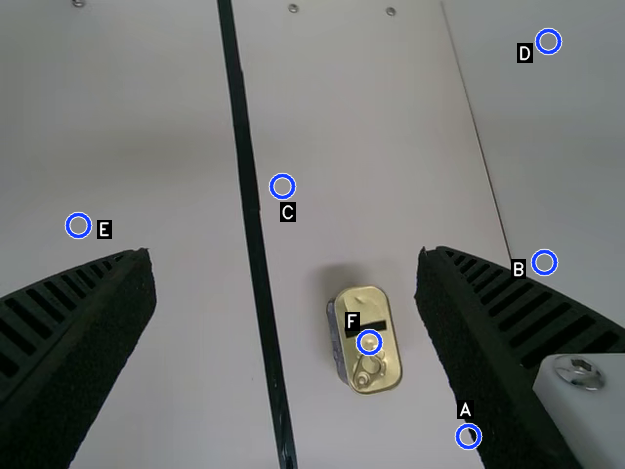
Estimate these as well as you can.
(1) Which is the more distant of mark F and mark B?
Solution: mark B
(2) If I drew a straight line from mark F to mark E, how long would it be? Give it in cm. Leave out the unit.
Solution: 31.4
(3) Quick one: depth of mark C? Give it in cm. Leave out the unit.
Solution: 44.0
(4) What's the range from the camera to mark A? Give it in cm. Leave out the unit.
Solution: 41.4
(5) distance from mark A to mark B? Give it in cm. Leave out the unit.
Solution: 21.1
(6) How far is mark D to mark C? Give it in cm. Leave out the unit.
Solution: 32.2
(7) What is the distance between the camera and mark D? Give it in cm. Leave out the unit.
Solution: 40.1
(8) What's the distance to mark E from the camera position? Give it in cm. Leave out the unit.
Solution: 38.5
